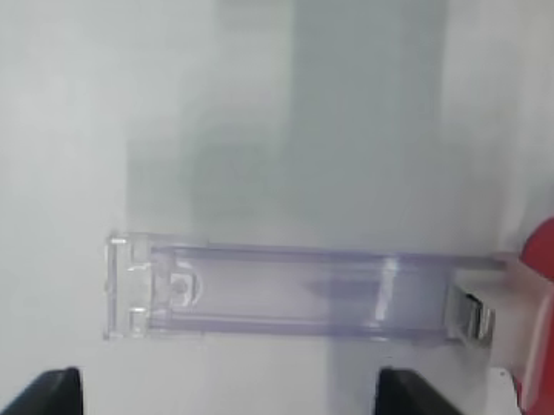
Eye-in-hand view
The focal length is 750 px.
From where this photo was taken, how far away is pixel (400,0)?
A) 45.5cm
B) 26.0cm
B)

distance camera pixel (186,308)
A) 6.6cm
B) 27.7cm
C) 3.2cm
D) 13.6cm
B)

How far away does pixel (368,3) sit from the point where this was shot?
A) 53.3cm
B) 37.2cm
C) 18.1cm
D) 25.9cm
D)

